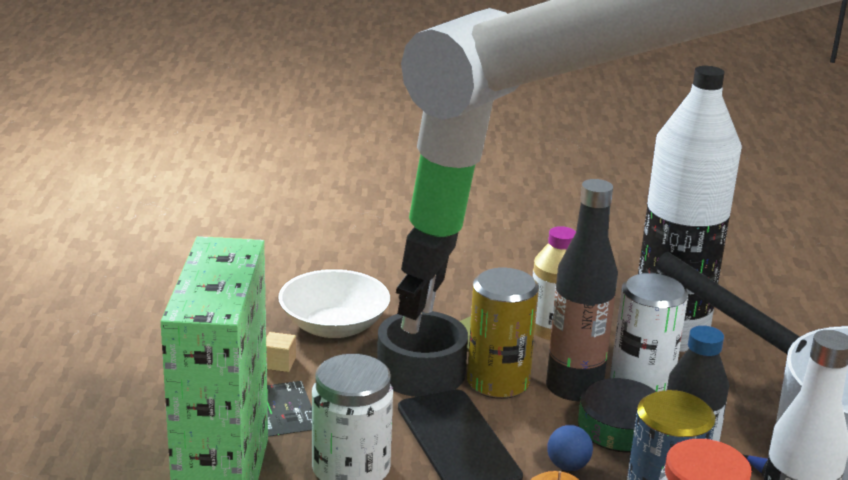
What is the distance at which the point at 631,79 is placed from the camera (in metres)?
2.169

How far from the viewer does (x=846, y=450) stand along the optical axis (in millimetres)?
1002

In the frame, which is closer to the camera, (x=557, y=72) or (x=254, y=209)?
(x=557, y=72)

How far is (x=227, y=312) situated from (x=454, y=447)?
30.7 cm

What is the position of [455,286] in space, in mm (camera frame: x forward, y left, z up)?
(1497, -38, -55)

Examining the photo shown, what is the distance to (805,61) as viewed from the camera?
2.294 m

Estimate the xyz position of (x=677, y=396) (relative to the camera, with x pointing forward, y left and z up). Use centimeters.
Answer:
(109.2, -22.0, -13.6)

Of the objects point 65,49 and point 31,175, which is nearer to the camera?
point 31,175

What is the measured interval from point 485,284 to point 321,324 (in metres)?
0.195

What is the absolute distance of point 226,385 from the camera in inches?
39.87

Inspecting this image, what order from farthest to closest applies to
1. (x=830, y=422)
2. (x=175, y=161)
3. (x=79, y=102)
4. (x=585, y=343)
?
(x=79, y=102), (x=175, y=161), (x=585, y=343), (x=830, y=422)

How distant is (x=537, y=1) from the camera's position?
8.404ft

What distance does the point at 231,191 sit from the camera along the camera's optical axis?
5.593 ft

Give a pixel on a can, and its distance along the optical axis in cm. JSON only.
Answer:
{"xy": [502, 332], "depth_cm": 125.1}

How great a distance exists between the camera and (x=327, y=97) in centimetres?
203.2

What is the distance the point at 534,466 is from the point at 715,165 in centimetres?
36.2

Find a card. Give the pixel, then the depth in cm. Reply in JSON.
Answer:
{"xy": [288, 408], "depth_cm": 126.0}

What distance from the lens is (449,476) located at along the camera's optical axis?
3.814ft

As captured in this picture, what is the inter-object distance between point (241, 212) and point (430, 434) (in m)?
0.544
